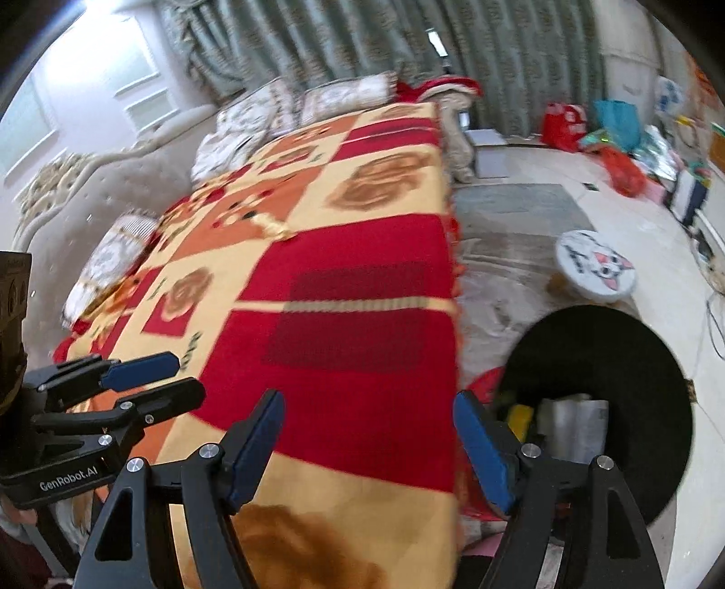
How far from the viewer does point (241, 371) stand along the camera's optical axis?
240mm

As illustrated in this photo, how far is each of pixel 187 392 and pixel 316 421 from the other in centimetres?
9.5

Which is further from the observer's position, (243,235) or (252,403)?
(243,235)

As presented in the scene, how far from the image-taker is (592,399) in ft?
0.803

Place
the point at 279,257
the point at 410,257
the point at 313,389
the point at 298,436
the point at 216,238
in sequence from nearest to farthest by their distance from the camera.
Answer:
the point at 298,436, the point at 313,389, the point at 410,257, the point at 279,257, the point at 216,238

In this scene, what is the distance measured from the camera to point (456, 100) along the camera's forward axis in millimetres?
863

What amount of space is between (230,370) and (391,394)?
15.8 centimetres

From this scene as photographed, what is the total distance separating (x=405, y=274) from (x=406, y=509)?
192 millimetres

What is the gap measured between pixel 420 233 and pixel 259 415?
249 mm

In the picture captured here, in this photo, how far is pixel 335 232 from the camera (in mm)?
330

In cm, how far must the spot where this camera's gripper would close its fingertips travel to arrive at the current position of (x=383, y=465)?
6.2

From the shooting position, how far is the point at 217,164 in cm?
130.9

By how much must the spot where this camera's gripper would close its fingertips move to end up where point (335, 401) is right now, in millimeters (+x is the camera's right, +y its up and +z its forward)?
(-22, -20, 67)

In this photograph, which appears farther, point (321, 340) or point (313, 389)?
point (321, 340)

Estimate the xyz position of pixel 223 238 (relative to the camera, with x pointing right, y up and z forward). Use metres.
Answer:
(-0.252, 0.149, 0.440)

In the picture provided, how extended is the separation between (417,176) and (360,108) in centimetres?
129.1

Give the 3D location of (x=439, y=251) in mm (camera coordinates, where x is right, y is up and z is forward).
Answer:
(73, 69, 261)

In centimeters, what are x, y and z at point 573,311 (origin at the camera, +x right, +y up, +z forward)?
(18.1, 1.0, 19.3)

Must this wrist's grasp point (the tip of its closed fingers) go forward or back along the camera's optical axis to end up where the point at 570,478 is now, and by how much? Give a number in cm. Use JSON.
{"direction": "back", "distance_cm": 7.4}

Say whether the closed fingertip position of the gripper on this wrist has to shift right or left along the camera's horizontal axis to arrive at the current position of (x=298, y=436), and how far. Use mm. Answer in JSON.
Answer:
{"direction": "left", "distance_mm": 49}

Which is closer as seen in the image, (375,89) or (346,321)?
(346,321)

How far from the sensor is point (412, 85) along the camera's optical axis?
1.225m

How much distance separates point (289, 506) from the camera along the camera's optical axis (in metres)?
0.155

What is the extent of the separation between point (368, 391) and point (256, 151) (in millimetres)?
1770

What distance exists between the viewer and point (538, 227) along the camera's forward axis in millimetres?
896

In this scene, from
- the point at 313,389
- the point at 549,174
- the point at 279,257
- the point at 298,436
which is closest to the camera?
the point at 298,436

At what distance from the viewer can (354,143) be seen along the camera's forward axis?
1.839 ft
